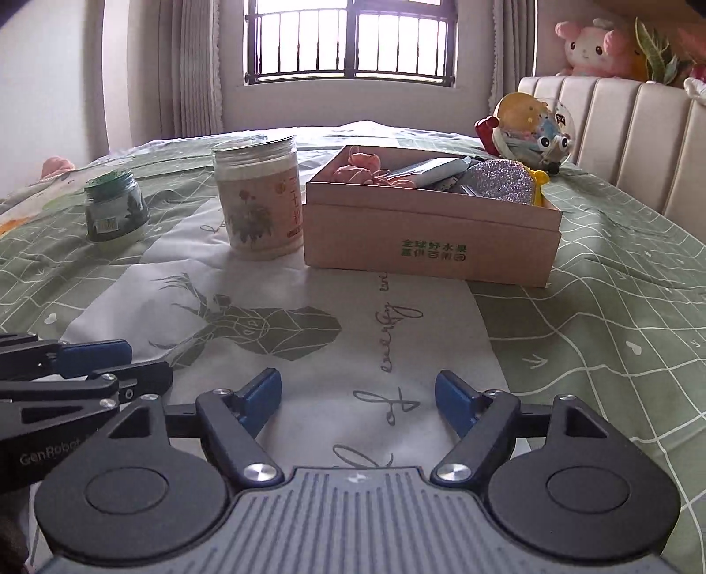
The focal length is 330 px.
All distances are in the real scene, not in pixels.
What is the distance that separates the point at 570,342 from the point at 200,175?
596 mm

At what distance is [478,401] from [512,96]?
2.853 feet

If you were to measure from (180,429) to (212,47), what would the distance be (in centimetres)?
235.3

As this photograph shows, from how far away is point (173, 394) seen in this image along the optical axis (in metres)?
0.148

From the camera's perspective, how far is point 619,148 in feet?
1.840

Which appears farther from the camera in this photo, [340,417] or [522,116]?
[522,116]

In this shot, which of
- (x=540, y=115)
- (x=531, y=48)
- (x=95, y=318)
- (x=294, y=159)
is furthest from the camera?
(x=531, y=48)

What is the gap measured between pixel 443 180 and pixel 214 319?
24.5 centimetres

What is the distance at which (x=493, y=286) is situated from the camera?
0.239 m

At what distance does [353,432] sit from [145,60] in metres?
2.438

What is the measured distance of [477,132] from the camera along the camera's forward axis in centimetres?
80.9

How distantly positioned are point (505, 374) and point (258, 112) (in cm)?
224.5

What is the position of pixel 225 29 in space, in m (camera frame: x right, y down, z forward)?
(-0.874, -1.778, 1.504)

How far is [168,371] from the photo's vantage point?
147 millimetres

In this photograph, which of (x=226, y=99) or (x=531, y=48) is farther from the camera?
(x=226, y=99)

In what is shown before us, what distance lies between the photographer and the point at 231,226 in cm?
26.4

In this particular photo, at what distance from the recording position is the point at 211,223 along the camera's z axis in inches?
13.16

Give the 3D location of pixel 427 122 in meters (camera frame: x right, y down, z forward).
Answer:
(0.460, -1.153, 1.906)

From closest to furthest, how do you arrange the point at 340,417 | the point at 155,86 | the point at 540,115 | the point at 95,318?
the point at 340,417 < the point at 95,318 < the point at 540,115 < the point at 155,86

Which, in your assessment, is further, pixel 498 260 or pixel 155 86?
pixel 155 86

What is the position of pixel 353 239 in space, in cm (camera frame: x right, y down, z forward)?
(-0.3, -4.3, 24.0)

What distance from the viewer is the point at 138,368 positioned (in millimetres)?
132

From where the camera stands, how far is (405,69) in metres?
1.766
